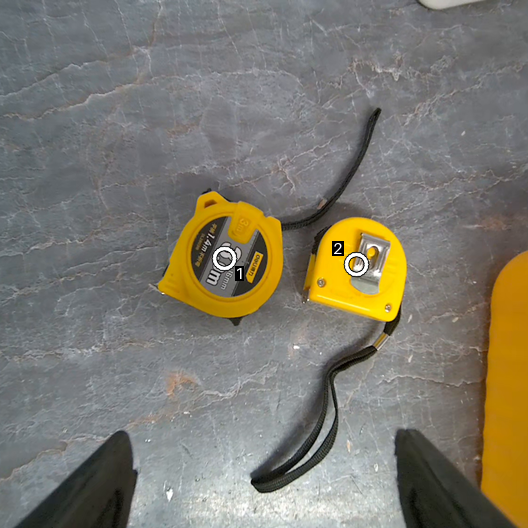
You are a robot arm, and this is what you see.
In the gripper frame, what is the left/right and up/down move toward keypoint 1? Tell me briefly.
Go 1.9cm to the left and 2.0cm up.

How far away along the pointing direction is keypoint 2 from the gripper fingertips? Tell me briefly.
10.4cm forward.

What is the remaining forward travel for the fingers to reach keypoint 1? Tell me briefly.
Keypoint 1 is 8.9cm ahead.

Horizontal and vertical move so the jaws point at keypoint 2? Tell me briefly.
Shift it 5.6cm to the right and 1.0cm up.

